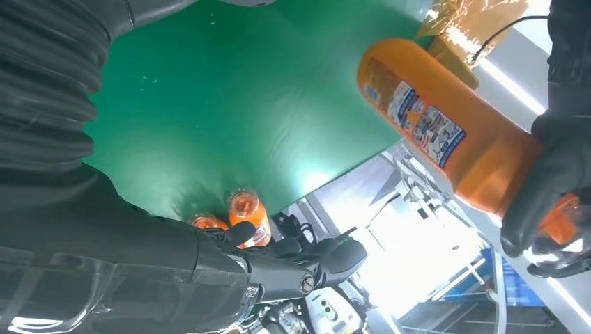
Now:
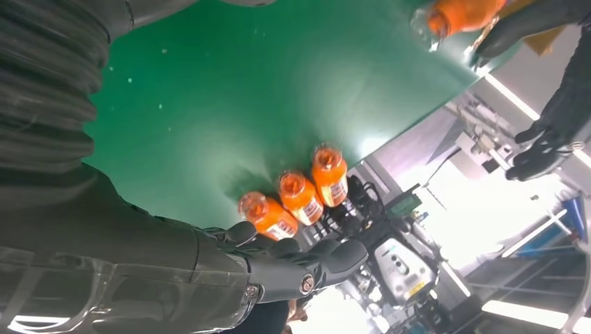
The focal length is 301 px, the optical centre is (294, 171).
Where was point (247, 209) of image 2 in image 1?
hidden
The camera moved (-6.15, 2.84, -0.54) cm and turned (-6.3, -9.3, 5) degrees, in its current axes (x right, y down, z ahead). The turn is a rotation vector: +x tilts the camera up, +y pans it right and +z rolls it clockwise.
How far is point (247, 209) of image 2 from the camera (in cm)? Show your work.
Match in image 1: hidden, so can't triangulate
Depth ≈ 55.8 cm
